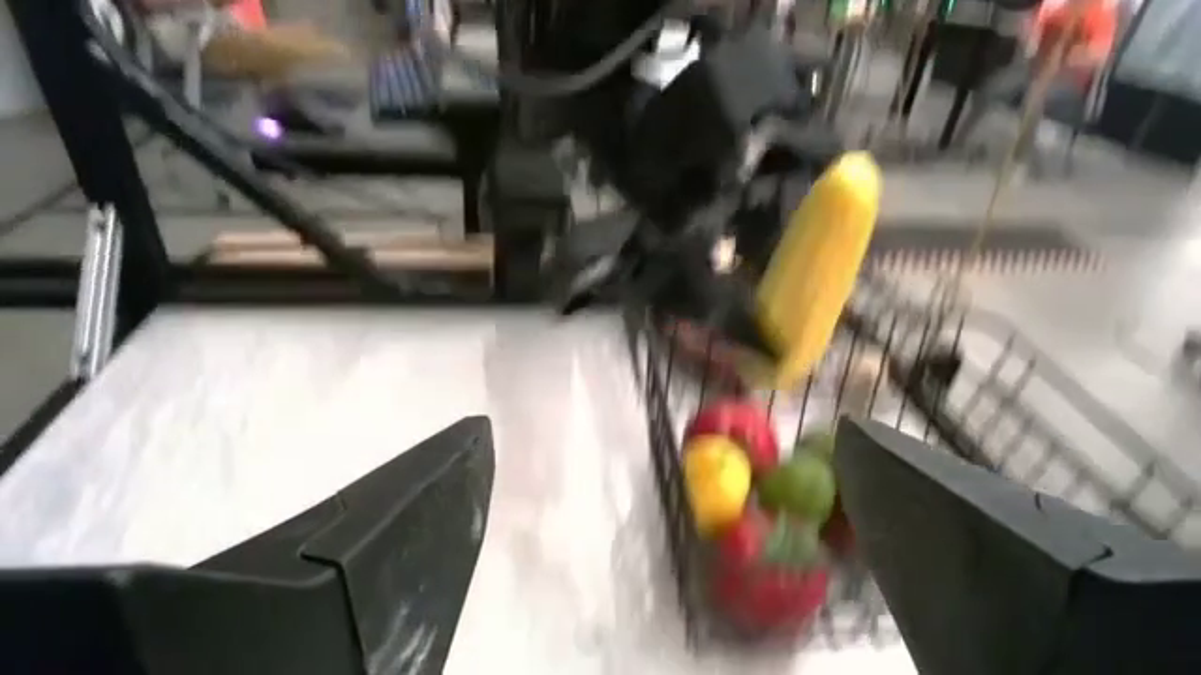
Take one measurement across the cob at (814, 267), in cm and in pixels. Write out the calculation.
Real size ≈ 3.7 cm
Edge pixels: (776, 251), (852, 284)
Size in the image = √((852 - 776)² + (284 - 251)²) = 83 px
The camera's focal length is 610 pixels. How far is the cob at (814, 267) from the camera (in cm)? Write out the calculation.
Distance = focal length · real size / size in the image = 610 · 3.7 / 83 = 27.2 cm
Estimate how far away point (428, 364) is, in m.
0.56
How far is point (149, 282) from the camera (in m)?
0.58
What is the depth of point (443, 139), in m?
0.90
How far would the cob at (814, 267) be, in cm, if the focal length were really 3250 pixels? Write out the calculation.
Distance = focal length · real size / size in the image = 3250 · 3.7 / 83 = 144.9 cm
